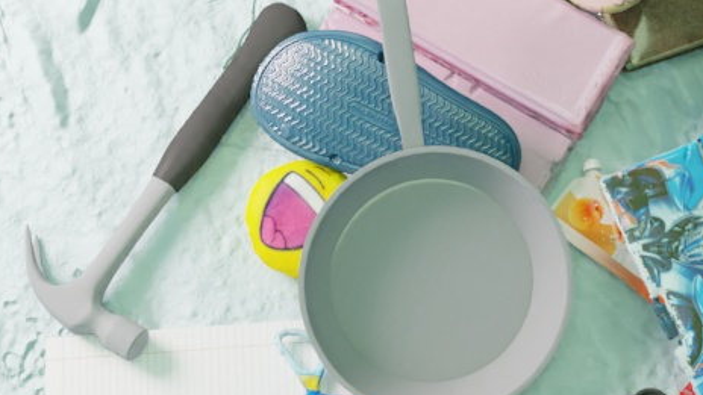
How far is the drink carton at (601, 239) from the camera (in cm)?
107.3
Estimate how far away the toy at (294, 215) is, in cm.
106.6
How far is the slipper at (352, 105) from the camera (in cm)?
106.3
